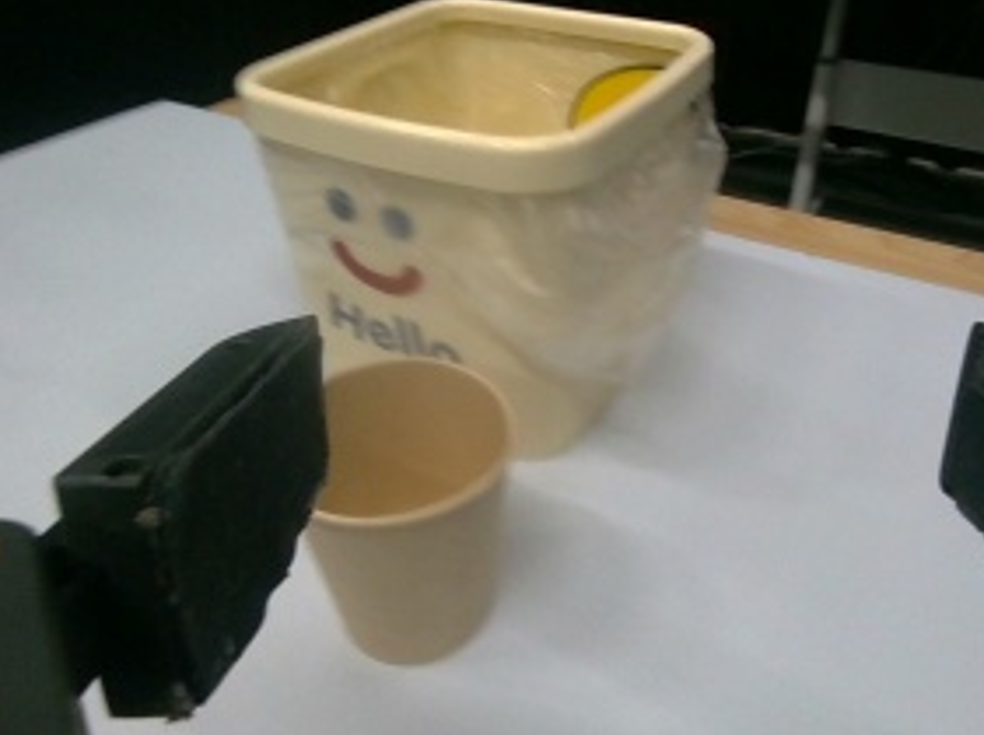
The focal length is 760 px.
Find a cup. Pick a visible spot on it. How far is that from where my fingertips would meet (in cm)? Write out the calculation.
Where the fingertips would meet: pixel (619, 369), depth ~ 11.2 cm
Cup: pixel (404, 526), depth ~ 20.1 cm
Ahead = object depth - fingertip depth = 20.1 - 11.2 = 8.9 cm
Right of the fingertips ~ -5.0 cm
Down from the fingertips ~ 4.7 cm
Straight-line distance = sqrt(ahead**2 + right**2 + down**2) = sqrt(8.9**2 + (-5.0)**2 + 4.7**2) = 11.2 cm
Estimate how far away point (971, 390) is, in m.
0.086
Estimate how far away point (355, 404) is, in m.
0.257
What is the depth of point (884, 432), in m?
0.348
